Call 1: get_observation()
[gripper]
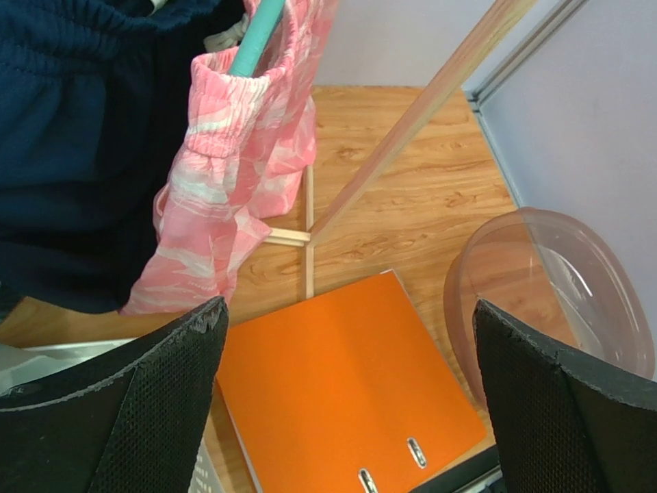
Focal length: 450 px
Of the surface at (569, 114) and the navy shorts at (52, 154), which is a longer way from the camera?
Of the surface at (569, 114) and the navy shorts at (52, 154), the more remote from the camera is the surface at (569, 114).
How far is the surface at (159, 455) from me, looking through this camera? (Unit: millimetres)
Along the camera's viewing axis, the surface at (159, 455) is 100 millimetres out.
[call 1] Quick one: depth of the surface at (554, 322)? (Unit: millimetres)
Seen from the camera, the surface at (554, 322) lies at a depth of 845 millimetres.
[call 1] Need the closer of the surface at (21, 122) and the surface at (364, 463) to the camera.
Between the surface at (21, 122) and the surface at (364, 463), the one that comes first in depth is the surface at (21, 122).
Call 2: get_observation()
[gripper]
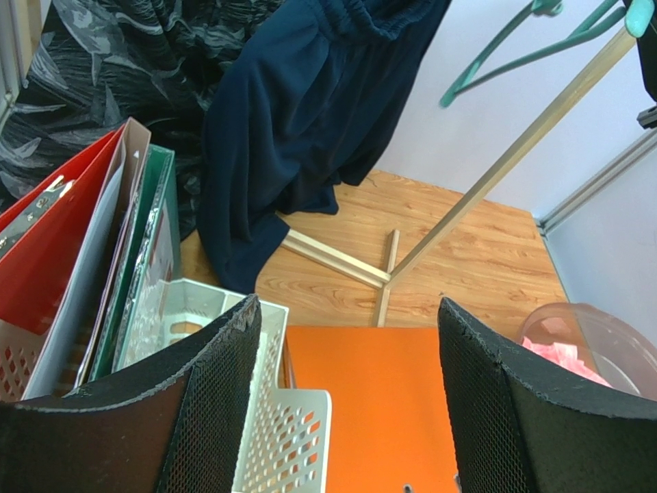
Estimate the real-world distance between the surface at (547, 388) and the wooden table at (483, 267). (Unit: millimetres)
Straight-line distance, the surface at (547, 388) to the wooden table at (483, 267): 910 millimetres.
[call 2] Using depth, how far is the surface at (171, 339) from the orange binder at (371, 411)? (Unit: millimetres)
The distance of the surface at (171, 339) from the orange binder at (371, 411) is about 280 millimetres.
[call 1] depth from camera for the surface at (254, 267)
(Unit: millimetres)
The range from the camera to the surface at (254, 267) is 667 millimetres.
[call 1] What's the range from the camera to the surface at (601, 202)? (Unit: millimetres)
The camera sees the surface at (601, 202) at a depth of 832 millimetres.
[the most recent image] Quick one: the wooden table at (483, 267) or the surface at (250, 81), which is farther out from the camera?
Depth comparison of the surface at (250, 81) and the wooden table at (483, 267): the farther is the wooden table at (483, 267).
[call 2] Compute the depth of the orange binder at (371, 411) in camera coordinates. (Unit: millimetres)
Relative to the camera, the orange binder at (371, 411) sits at a depth of 592 millimetres.
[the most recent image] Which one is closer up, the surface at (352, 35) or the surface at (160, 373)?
From the camera's viewpoint, the closer of the surface at (352, 35) and the surface at (160, 373) is the surface at (160, 373).
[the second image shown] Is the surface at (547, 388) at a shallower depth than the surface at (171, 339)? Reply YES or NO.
YES.
